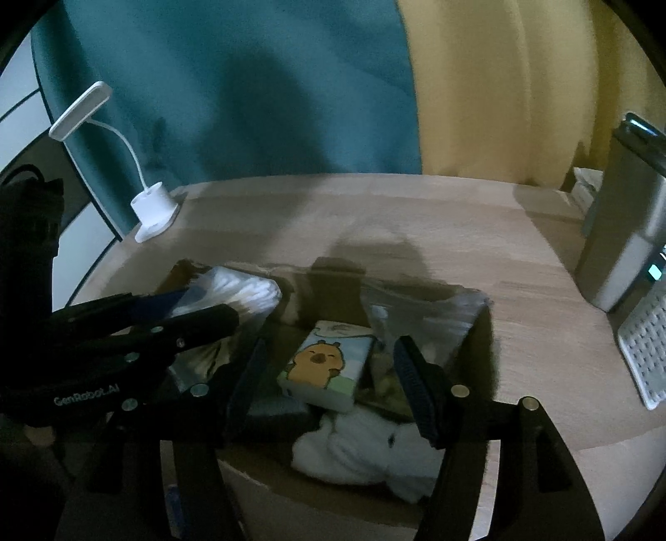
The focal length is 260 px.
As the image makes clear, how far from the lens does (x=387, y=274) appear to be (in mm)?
242

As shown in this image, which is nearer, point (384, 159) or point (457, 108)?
point (457, 108)

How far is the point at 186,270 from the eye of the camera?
216 mm

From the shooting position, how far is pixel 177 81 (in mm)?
298

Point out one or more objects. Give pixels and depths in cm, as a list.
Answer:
- capybara case (322,366): 14.8 cm

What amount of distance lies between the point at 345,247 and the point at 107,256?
1.913ft

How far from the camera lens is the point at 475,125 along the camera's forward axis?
0.829ft

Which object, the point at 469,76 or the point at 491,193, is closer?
the point at 469,76

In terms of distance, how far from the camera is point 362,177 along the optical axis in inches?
15.04

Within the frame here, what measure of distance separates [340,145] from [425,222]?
0.188 metres

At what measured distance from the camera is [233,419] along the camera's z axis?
0.068 metres

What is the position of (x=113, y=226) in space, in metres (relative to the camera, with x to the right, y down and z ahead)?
(-0.542, -0.119, 0.473)

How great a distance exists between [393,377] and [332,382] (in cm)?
3.5

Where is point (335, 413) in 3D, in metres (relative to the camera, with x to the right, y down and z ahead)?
(0.004, 0.086, 0.140)

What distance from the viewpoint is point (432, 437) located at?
0.205ft

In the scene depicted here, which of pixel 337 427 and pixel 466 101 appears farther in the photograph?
pixel 466 101

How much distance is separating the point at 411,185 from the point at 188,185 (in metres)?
0.517

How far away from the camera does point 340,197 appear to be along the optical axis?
1.162ft
